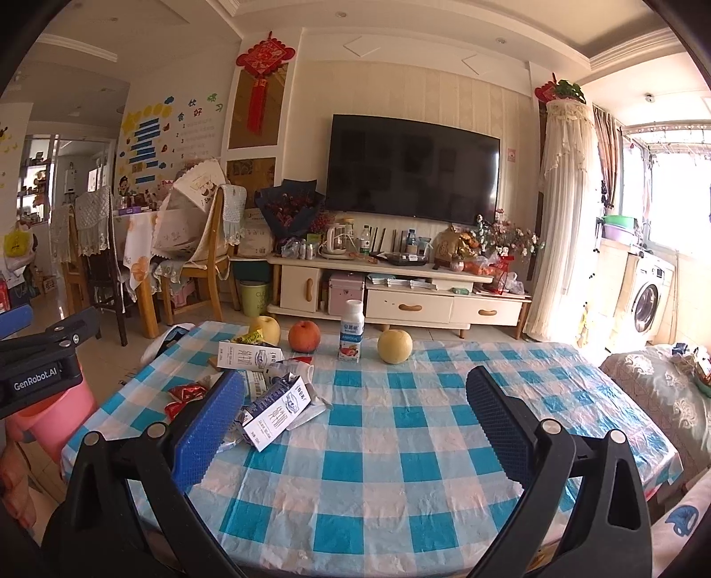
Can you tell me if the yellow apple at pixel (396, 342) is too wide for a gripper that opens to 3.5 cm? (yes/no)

Yes

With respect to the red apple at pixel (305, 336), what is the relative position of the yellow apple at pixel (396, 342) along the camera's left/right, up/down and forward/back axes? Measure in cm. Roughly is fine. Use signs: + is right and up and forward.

21, -1, -2

